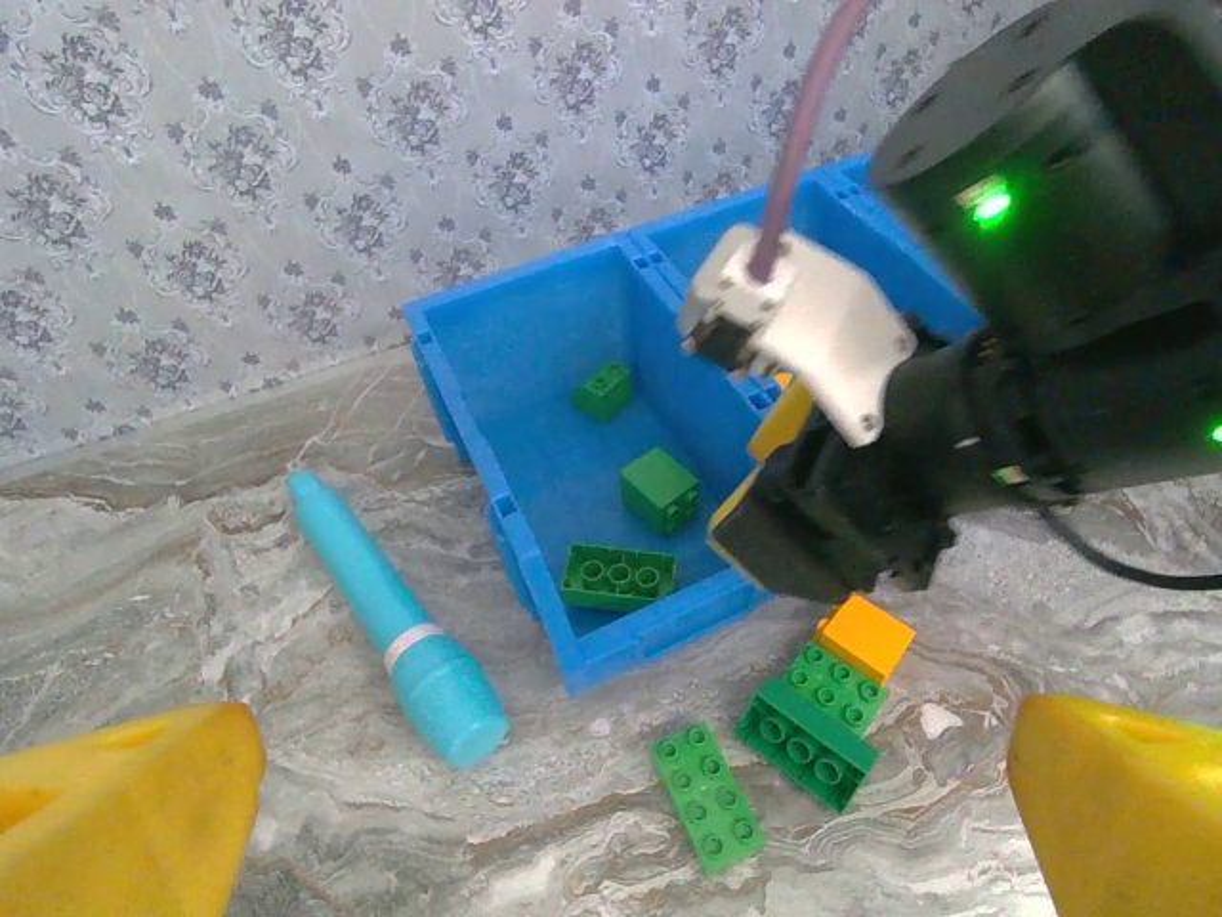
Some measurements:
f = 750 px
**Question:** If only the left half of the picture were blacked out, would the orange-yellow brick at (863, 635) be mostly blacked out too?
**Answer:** no

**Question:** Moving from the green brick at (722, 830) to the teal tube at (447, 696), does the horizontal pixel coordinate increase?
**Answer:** no

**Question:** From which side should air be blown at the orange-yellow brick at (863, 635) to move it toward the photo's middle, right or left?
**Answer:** right

